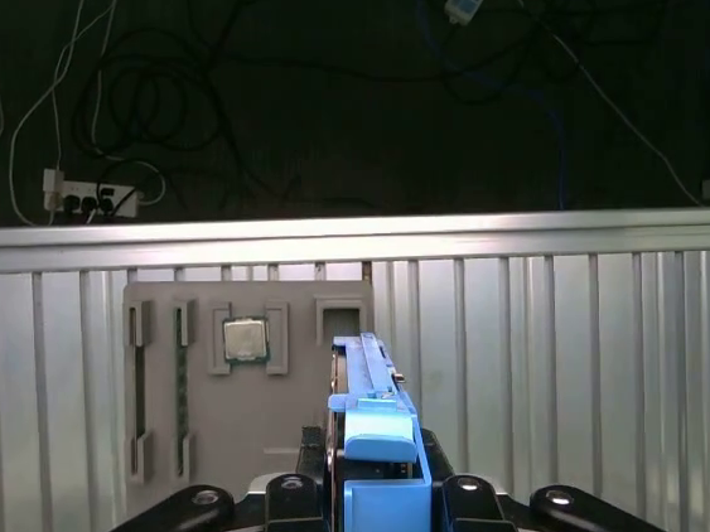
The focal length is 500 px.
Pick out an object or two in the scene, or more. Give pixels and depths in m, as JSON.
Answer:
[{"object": "grey tray", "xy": [255, 441], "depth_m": 0.419}, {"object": "disk", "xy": [370, 383], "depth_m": 0.165}, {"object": "processor chip", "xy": [244, 341], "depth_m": 0.405}]

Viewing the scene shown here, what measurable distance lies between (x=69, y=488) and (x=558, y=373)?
1.427ft

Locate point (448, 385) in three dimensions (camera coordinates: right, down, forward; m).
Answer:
(0.081, 0.104, 0.439)

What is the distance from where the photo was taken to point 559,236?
0.440 meters

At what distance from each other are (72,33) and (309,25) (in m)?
0.598

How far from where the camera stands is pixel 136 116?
48.35 inches

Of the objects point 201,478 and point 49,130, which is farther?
point 49,130

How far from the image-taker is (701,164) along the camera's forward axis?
1.334 m

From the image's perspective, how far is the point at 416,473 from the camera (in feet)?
0.415

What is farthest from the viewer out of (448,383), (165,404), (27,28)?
(27,28)

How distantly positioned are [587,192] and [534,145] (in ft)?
0.615

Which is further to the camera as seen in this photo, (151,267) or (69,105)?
(69,105)

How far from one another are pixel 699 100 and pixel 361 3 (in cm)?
92.9

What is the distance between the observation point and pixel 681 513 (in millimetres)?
456

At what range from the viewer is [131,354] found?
0.398 m

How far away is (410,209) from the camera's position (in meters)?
1.281

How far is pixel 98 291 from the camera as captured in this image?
0.416 meters

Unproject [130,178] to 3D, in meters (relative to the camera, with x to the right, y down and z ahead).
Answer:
(-0.564, -0.220, 1.230)
